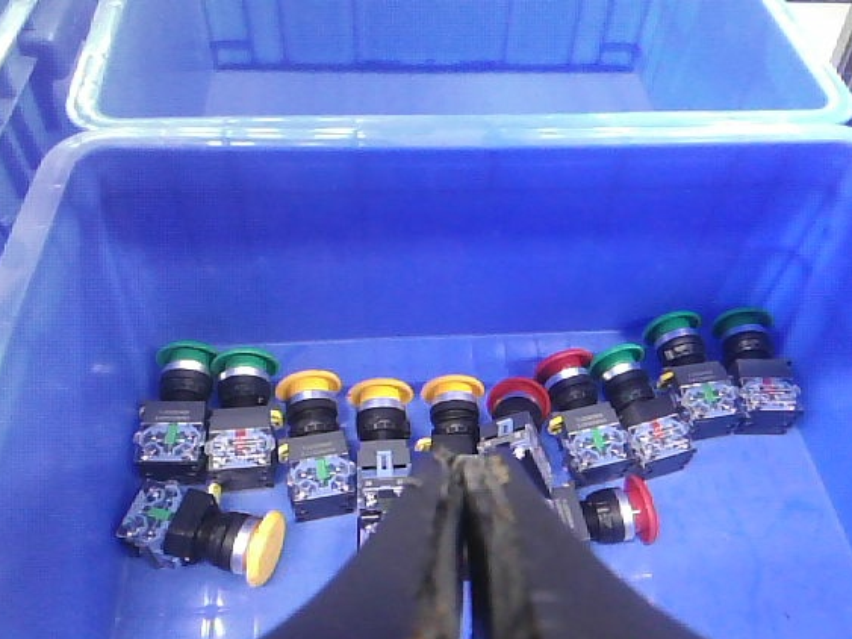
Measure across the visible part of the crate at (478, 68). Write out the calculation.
True size ≈ 42.3 cm
Edges: (77, 71), (833, 71)
Apparent size = 833 − 77 = 756 px
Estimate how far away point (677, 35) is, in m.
0.62
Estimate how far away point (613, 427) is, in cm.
42.9
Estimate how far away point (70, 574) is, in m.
0.32
